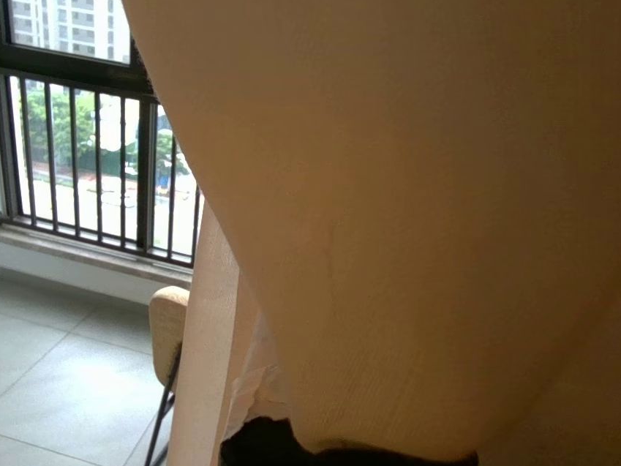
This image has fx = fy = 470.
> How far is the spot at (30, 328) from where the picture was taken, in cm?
201.8 centimetres.
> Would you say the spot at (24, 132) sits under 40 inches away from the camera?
No.
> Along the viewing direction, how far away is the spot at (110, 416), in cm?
170.4 centimetres.
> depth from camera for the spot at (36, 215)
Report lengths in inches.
88.9 inches.
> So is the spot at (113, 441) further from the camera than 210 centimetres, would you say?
No.
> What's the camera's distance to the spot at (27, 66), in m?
1.980 metres.
